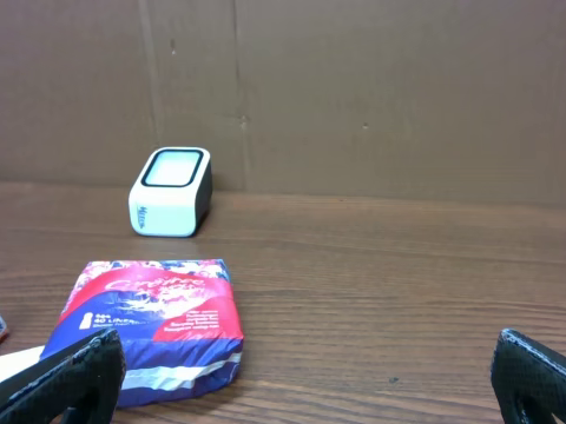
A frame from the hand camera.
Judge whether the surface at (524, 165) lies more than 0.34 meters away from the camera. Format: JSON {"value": true}
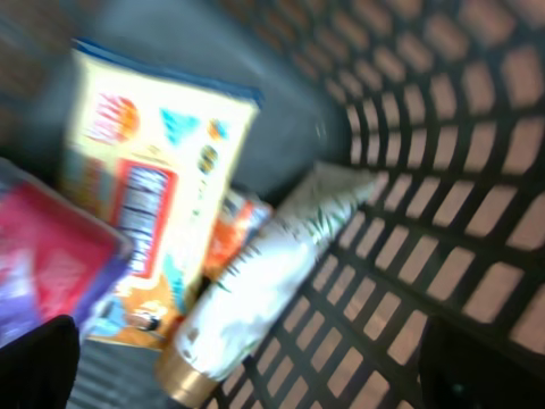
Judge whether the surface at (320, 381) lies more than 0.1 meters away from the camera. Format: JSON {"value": true}
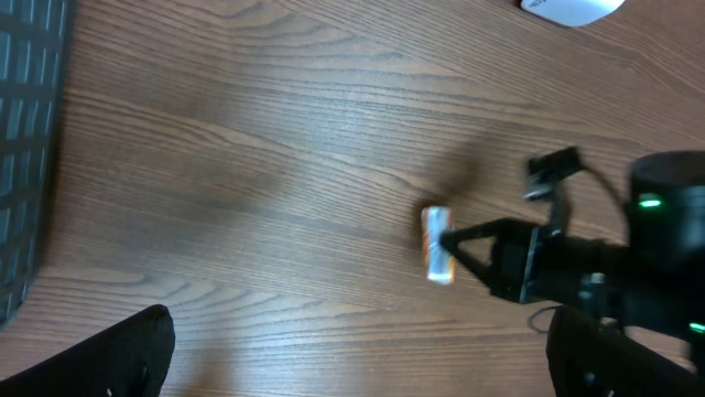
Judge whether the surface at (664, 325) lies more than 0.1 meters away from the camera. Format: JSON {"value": true}
